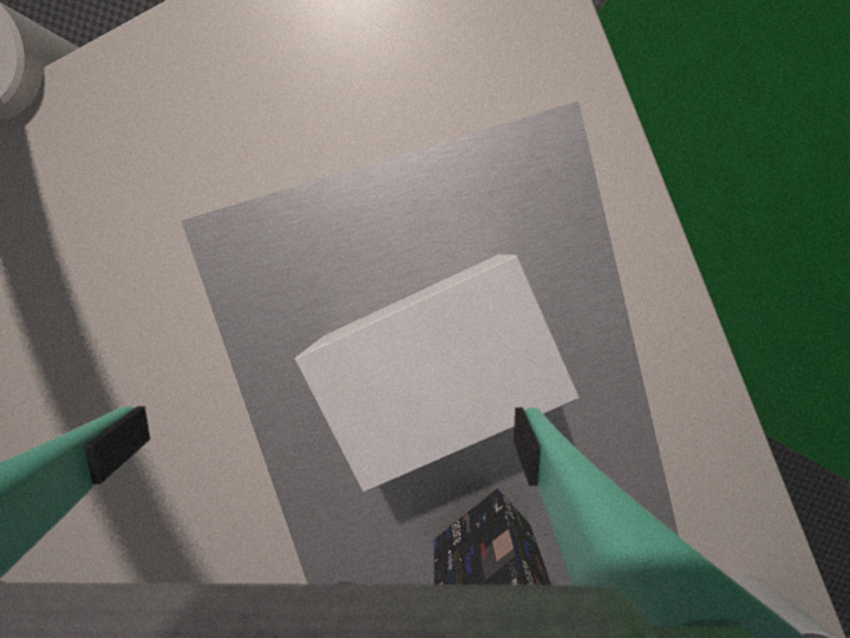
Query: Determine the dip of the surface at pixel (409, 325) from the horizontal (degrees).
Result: Roughly 0 deg.
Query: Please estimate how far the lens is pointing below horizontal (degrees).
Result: Roughly 82 deg.
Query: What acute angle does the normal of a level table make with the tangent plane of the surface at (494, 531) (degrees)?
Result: Roughly 0 deg.
